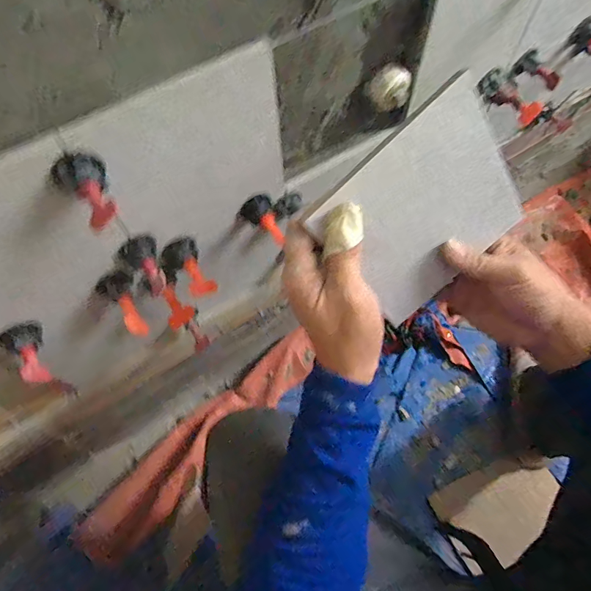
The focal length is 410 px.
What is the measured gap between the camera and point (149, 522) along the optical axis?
728 millimetres

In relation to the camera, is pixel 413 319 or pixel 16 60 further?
pixel 413 319

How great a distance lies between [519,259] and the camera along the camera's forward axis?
34.2 cm

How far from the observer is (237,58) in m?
0.28

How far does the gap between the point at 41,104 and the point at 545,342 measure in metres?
0.41

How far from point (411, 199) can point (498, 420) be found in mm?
709

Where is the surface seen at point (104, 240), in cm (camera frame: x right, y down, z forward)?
(-15.3, -4.4, 32.7)

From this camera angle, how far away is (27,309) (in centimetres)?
34.4

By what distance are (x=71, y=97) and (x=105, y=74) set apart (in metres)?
0.02

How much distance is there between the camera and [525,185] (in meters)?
1.04

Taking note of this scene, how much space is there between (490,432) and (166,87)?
2.814 feet

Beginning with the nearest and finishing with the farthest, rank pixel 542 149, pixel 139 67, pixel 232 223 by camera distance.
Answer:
pixel 139 67, pixel 232 223, pixel 542 149

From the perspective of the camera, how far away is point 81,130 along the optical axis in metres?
0.25

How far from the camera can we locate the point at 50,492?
0.69 metres

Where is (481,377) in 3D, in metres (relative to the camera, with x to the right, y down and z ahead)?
(0.393, 0.174, 0.862)

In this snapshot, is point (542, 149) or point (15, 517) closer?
point (15, 517)

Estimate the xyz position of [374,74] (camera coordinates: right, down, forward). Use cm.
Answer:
(7.4, -20.6, 38.1)

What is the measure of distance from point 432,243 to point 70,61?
0.28m

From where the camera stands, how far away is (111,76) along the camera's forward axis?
0.24 metres

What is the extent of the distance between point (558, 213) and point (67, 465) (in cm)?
119.6

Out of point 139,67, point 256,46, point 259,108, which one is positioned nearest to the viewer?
point 139,67

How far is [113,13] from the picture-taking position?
0.22m

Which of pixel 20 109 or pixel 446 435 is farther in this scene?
pixel 446 435
